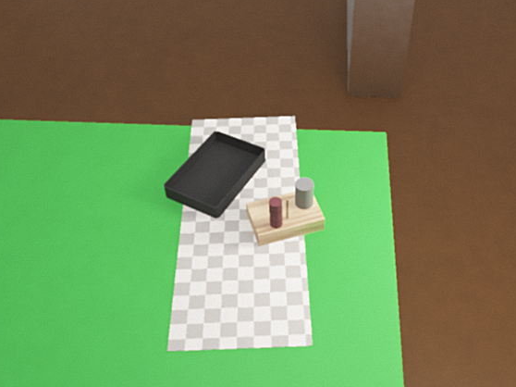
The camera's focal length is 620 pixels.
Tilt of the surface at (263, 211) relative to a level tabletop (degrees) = 0
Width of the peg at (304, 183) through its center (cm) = 3.1
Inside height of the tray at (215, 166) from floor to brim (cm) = 2.5
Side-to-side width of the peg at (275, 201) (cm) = 2.1
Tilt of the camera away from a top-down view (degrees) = 43
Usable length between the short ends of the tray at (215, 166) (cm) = 16.7
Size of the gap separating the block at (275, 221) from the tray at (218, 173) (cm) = 3.7
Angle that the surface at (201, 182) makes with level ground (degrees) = 0
